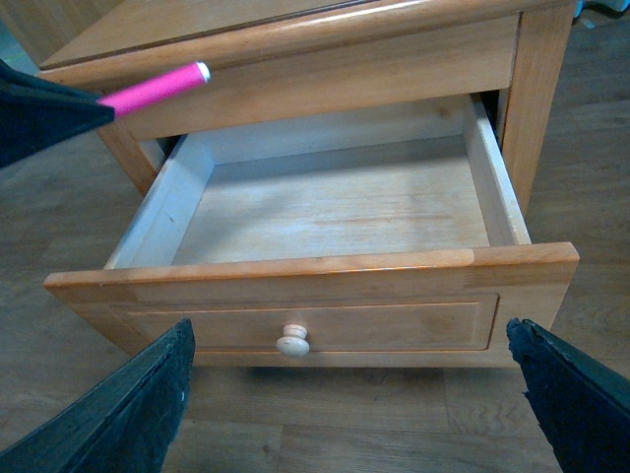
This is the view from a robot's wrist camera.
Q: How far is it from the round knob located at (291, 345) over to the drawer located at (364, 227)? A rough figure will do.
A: 17cm
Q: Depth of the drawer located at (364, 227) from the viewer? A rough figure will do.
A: 41cm
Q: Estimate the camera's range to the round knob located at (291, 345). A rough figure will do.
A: 29cm
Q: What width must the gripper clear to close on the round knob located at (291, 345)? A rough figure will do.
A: 2cm
